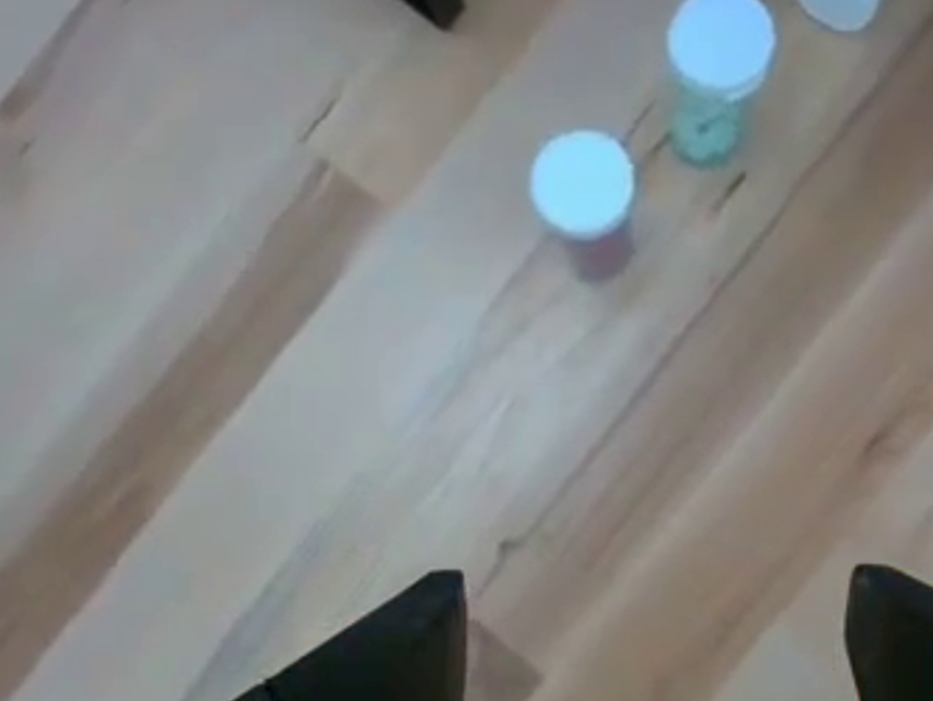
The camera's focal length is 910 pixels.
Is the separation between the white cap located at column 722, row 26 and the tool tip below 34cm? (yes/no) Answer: yes
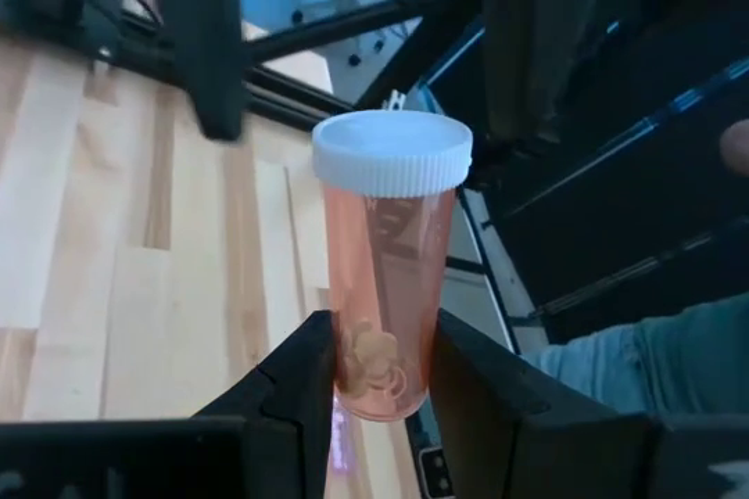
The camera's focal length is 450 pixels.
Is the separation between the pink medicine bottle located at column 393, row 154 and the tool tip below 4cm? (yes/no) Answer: no
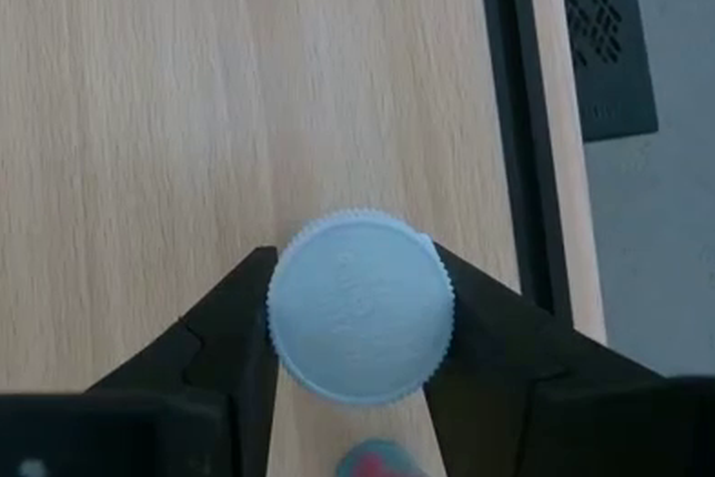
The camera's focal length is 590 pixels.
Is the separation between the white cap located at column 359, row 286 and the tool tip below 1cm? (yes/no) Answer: no
